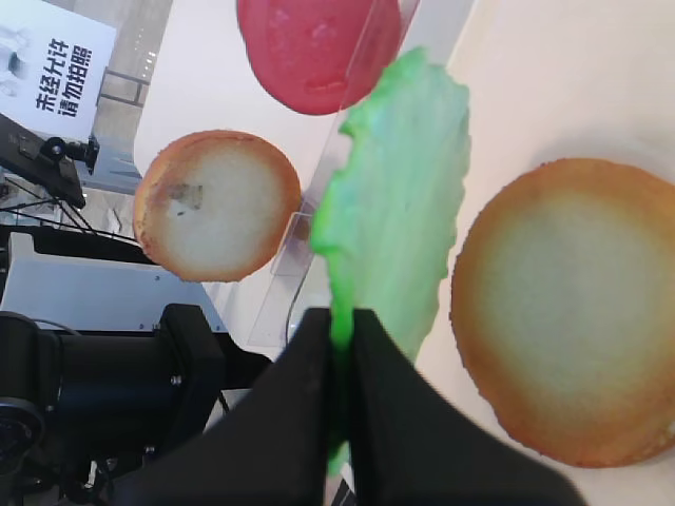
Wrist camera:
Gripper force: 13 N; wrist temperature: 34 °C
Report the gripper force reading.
The gripper force is 13 N.
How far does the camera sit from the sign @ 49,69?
approx. 95.9 inches
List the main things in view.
Bun pieces, green leaf, red round slice, sign, robot arm, black gripper
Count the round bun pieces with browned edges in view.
There are two round bun pieces in view.
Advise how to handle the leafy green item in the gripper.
Hold it with a light grip, since it looks thin and could tear or crease.
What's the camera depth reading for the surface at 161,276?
approx. 37.1 inches
